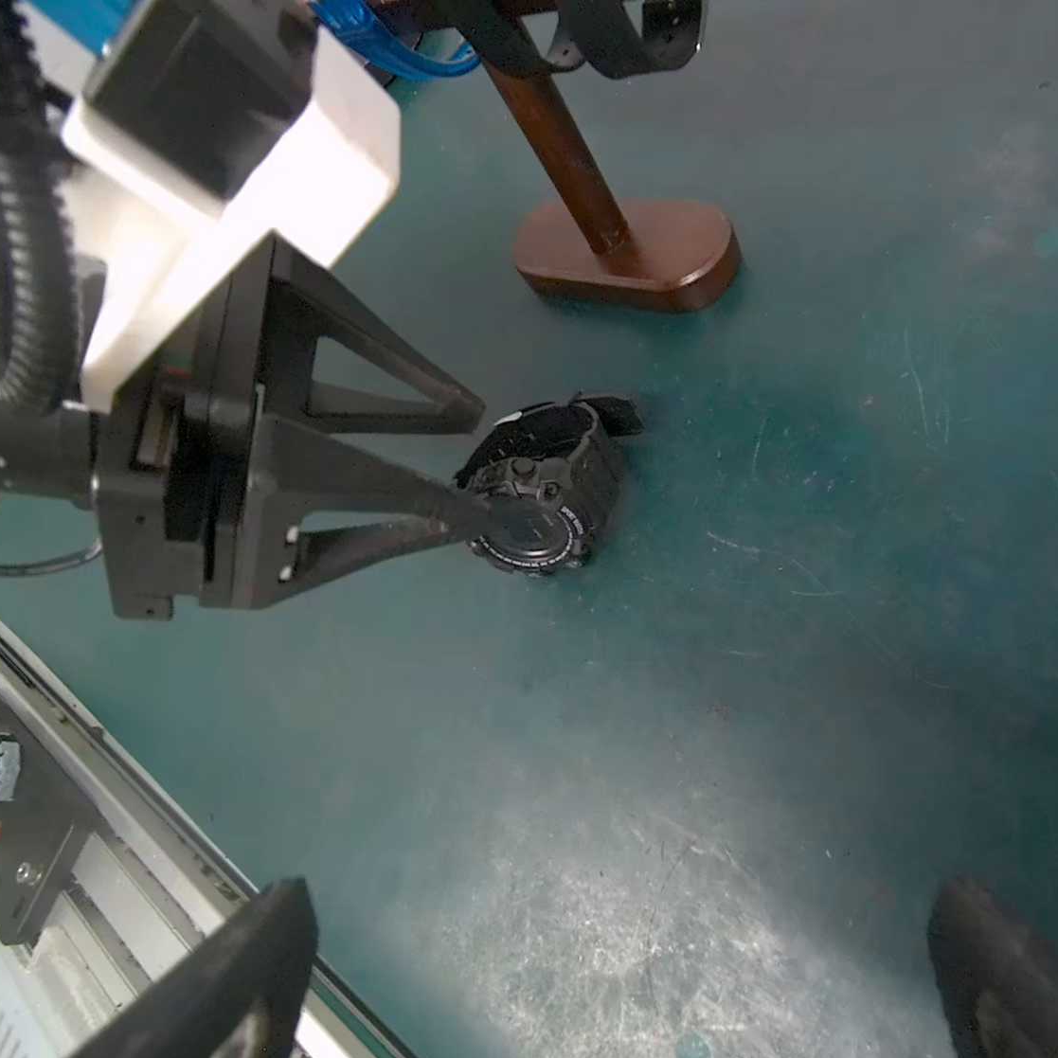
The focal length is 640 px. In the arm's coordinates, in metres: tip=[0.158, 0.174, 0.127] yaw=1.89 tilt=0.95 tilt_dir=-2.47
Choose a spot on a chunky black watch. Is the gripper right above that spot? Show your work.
Chunky black watch: at (548, 484)
Going straight down, the gripper lands at: (787, 883)
Error right in the picture ≈ -0.070 m
Error up in the picture ≈ 0.129 m
Picture right, in the arm's axes = (cos(yaw), sin(yaw)) = (cos(1.89), sin(1.89)) = (-0.314, 0.949)
Picture up, in the arm's axes = (-sin(yaw), cos(yaw)) = (-0.949, -0.314)
Move = error right * picture right + error up * picture up = -0.070 * (-0.314, 0.949) + 0.129 * (-0.949, -0.314) = (-0.100, -0.107) m
Target = tip + move = (0.158, 0.174) + (-0.100, -0.107) = (0.058, 0.067) m
Distance to move = sqrt((-0.100)^2 + (-0.107)^2) = 0.146 m
Lined up (within 0.02 m)? 0.146 >= 0.02, so no
